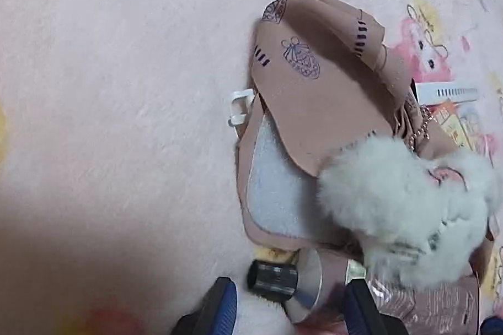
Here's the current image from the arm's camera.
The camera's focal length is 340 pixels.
Before I do anything, I need to know how wide the white plush charm at (x=416, y=214) is. In inches, please. Answer in JSON.
=> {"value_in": 1.9}
If I drew a straight line from the white plush charm at (x=416, y=214) to the cartoon-print blanket at (x=54, y=10), how long would it be in inches? Answer in JSON.
=> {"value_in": 5.3}
Please report the distance between the lens and the white plush charm at (x=416, y=214). In inches, please. Answer in JSON.
=> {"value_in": 4.6}
what is distance of the cartoon-print blanket at (x=54, y=10) to the camera
In inches, please. Answer in JSON.
=> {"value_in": 2.6}
